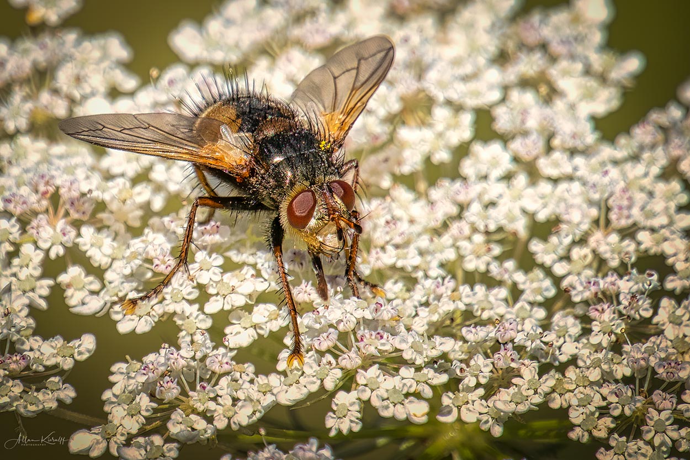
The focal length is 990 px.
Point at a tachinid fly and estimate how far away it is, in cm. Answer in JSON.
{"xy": [269, 160], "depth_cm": 4.9}
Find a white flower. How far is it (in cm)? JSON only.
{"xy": [189, 427], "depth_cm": 4.6}
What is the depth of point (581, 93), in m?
0.060
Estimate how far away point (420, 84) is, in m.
0.060
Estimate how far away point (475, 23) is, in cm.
6.5
